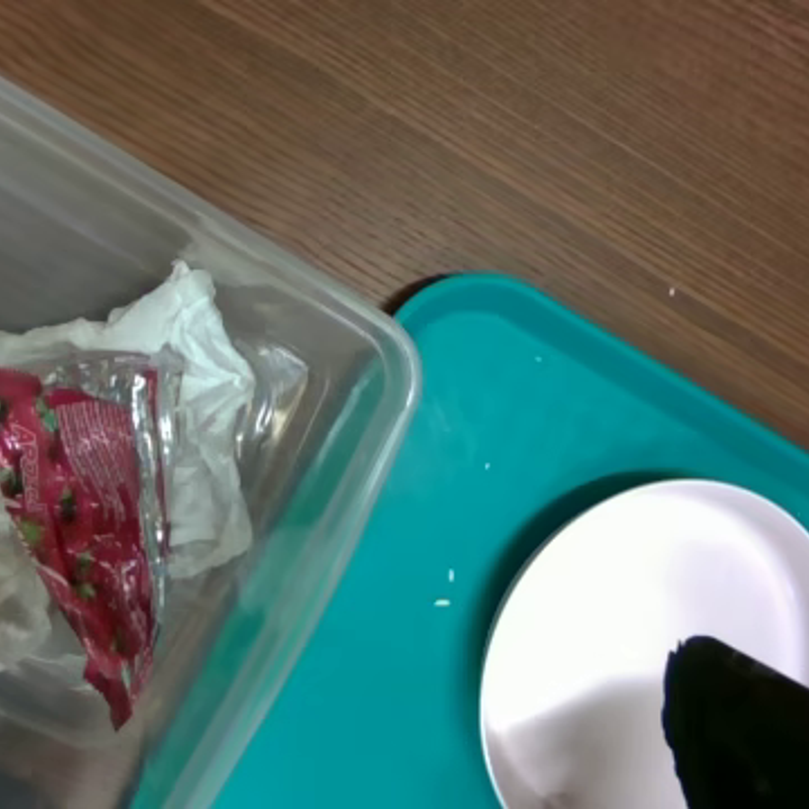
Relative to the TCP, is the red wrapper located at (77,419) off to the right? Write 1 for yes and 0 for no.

0

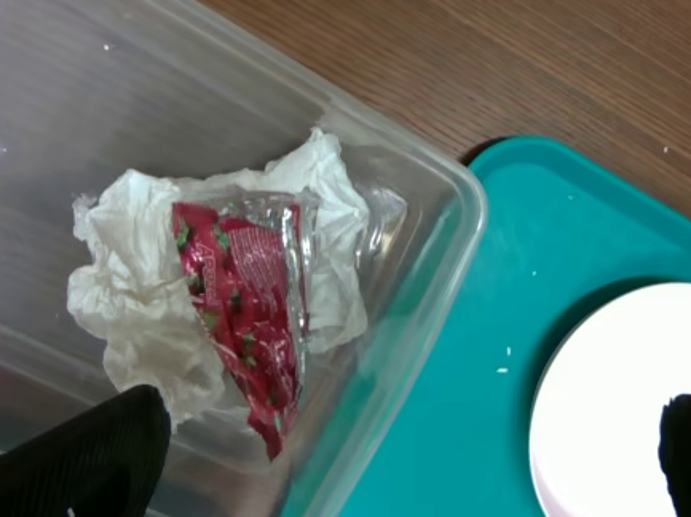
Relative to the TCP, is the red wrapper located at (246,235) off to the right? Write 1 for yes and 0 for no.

0

